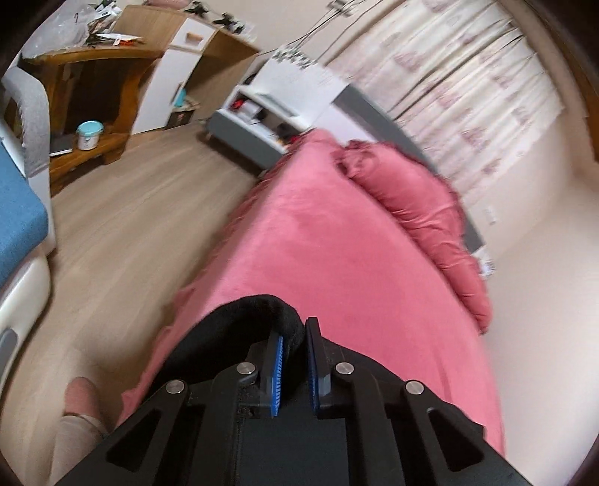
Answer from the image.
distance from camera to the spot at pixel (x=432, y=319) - 57.0 cm
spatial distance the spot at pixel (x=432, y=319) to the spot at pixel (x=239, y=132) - 132.9 cm
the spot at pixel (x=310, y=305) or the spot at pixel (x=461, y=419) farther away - the spot at pixel (x=310, y=305)
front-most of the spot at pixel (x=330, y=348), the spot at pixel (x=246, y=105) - the spot at pixel (x=330, y=348)
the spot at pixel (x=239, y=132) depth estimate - 117.8 cm
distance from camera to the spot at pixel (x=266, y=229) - 35.9 cm
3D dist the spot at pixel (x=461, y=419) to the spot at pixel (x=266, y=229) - 34.6 cm
